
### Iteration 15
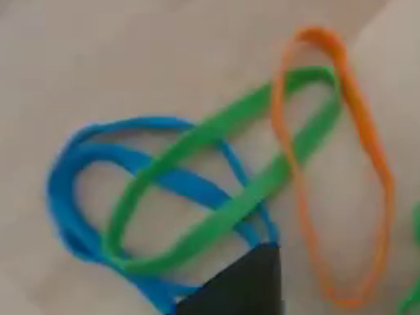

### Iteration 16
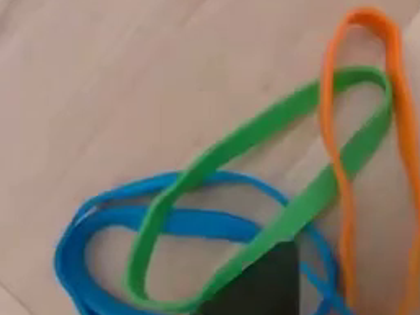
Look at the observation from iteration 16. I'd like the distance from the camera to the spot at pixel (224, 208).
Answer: Maybe 13.2 centimetres.

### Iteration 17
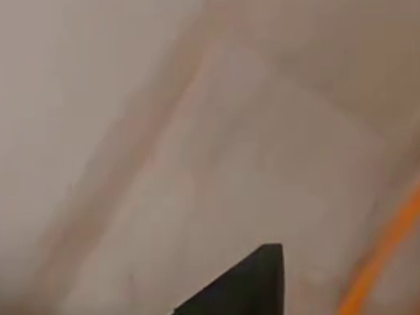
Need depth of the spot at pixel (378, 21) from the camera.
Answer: I'd estimate 11.6 centimetres.
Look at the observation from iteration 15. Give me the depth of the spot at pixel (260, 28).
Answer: The depth is 16.0 centimetres.

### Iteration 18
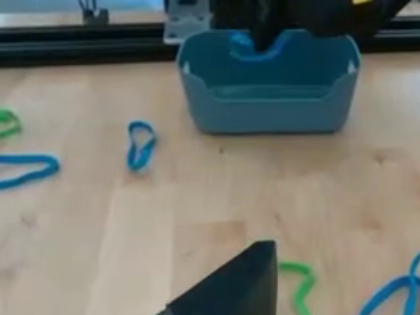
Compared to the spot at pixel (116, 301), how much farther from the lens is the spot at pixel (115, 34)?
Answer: Estimated 32.7 centimetres.
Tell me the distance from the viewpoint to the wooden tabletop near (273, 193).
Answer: It's about 39.0 centimetres away.
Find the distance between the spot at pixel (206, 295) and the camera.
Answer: Roughly 7.9 centimetres.
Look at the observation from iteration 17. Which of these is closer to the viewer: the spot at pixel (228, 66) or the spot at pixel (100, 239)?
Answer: The closer one is the spot at pixel (228, 66).
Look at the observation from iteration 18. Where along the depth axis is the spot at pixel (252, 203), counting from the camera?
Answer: Estimated at 38.3 centimetres.
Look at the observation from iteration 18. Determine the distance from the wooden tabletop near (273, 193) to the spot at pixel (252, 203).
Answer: I get 1.9 centimetres.
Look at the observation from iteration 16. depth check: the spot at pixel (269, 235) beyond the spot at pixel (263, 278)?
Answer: Yes.
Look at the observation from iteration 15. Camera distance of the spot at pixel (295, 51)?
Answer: Looks like 15.6 centimetres.
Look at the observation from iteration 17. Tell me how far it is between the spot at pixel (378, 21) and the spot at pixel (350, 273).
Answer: I get 6.4 centimetres.
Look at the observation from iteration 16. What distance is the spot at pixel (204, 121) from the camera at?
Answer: About 13.8 centimetres from the camera.
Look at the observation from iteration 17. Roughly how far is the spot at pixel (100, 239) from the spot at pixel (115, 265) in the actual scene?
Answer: Looks like 0.8 centimetres.
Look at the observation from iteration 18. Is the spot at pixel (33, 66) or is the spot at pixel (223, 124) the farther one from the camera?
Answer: I'd go with the spot at pixel (33, 66).
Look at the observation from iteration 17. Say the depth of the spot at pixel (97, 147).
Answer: I'd estimate 14.3 centimetres.
